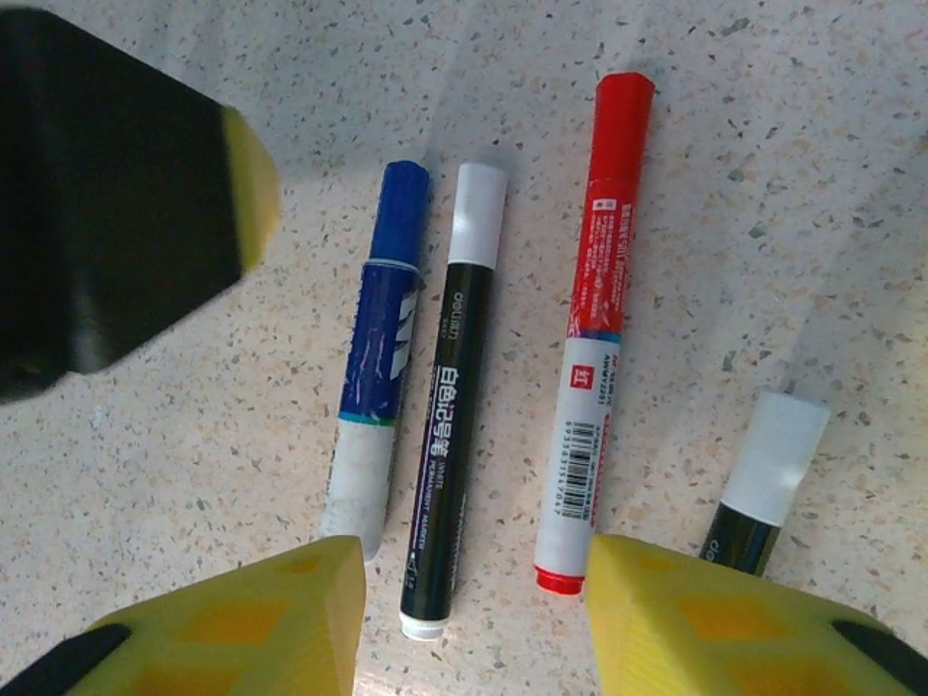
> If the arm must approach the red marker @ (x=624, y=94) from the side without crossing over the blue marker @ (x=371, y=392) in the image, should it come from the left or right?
right
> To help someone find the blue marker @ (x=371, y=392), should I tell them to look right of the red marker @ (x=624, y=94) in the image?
no
